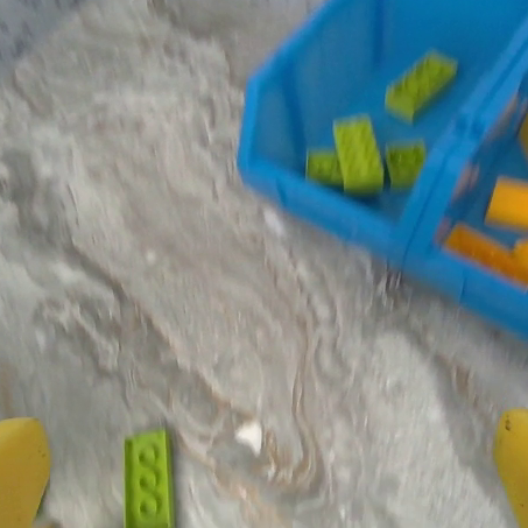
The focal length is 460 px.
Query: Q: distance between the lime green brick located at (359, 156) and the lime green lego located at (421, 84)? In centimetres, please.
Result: About 11.0 centimetres
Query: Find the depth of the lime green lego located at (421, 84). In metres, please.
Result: About 0.417 metres
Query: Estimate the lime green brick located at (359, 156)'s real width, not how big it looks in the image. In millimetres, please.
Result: About 34 millimetres
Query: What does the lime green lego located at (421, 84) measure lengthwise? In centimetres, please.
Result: About 7.3 centimetres
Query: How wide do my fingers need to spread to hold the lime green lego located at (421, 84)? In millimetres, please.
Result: About 36 millimetres
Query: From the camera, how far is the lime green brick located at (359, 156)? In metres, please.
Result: About 0.374 metres
